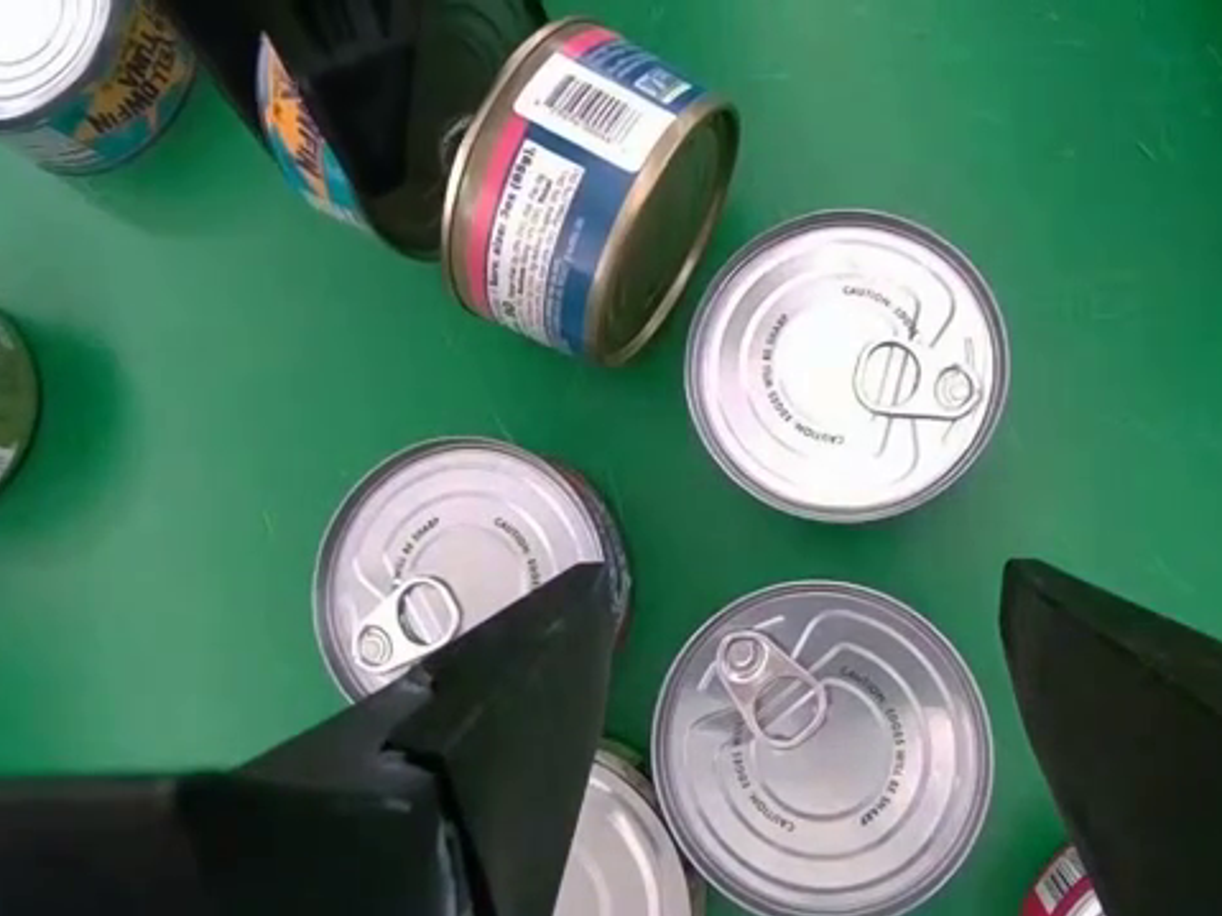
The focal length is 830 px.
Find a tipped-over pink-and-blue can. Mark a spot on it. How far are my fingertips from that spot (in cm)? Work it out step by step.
Where the fingertips would meet: at (809, 598), depth ≈ 10.9 cm
Tipped-over pink-and-blue can: at (580, 190), depth ≈ 18.7 cm
Forward = object depth - fingertip depth = 18.7 - 10.9 = 7.8 cm
Right of the fingertips ≈ -4.4 cm
Down from the fingertips ≈ -7.9 cm
Distance = √(forward² + right² + down²) = √(7.8² + (-4.4)² + (-7.9)²) = 11.9 cm
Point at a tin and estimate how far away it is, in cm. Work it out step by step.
Position in the image: (822, 720)
Edges: (651, 750), (991, 750)
Span in the image = 991 - 651 = 340 px
Physical span ≈ 8.5 cm
Depth = focal length × physical span / span in the image = 830 × 8.5 / 340 = 20.8 cm
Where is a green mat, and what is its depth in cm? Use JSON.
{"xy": [1136, 332], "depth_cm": 24.4}
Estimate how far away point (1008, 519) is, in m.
0.241
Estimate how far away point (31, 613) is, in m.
0.282
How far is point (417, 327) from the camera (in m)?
0.276
